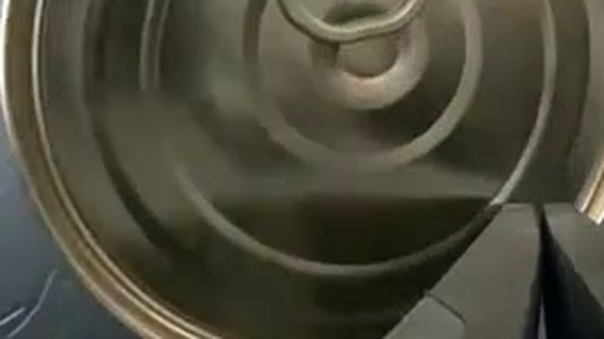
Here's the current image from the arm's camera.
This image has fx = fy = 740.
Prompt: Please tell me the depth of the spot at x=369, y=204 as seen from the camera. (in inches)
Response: 4.7in

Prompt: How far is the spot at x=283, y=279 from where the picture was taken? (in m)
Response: 0.119m

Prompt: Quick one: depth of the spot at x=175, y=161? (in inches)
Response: 4.8in

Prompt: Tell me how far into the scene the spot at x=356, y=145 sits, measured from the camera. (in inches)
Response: 4.7in

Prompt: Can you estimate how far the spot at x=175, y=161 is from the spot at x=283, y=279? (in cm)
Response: 2.5cm

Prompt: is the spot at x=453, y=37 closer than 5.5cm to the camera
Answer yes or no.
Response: No

